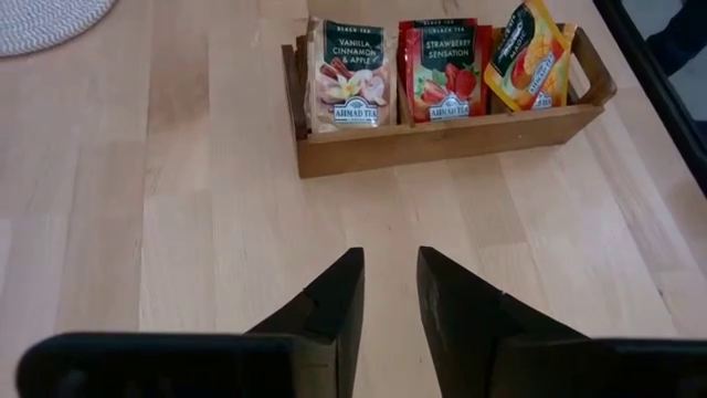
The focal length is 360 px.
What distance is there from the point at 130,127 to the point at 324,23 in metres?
0.171

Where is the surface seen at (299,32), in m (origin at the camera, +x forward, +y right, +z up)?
(0.337, -0.054, 0.161)

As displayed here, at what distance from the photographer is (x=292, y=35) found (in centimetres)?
33.4

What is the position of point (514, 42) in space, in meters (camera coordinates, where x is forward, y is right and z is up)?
(0.264, 0.117, 0.119)

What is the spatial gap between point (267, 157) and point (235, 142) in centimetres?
2.9

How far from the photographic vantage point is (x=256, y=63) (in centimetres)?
31.7

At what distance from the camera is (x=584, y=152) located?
12.63 inches

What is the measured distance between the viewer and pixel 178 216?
0.256 meters

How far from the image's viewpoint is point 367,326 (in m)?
0.242

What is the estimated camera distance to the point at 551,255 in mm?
278

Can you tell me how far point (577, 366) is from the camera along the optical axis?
0.041 meters

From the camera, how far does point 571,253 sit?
280 mm

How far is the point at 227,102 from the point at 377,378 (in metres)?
0.241

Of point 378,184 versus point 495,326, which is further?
point 378,184

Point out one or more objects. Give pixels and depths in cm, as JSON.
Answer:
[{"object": "wooden tray", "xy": [443, 139], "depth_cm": 27.1}]

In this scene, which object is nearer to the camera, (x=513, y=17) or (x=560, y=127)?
(x=513, y=17)

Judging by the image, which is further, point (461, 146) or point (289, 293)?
point (461, 146)

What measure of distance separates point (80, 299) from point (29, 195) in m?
0.088
